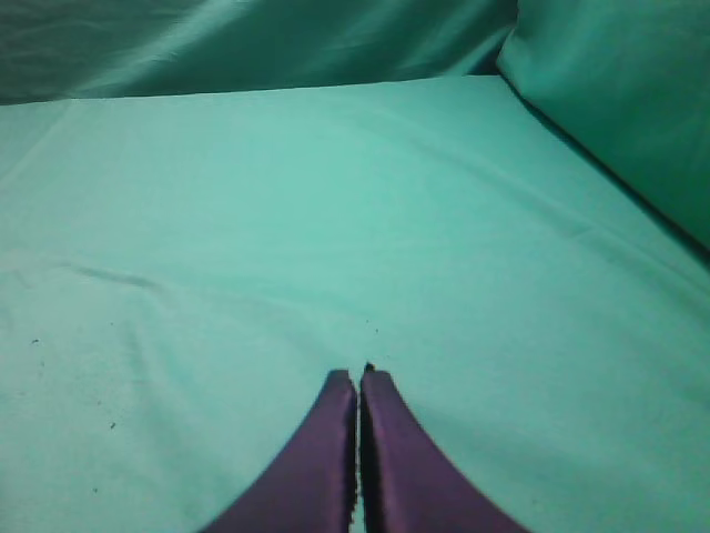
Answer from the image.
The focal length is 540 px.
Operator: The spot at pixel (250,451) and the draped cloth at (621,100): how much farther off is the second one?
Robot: 0.129 m farther.
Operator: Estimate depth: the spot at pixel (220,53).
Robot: It's about 0.599 m away.
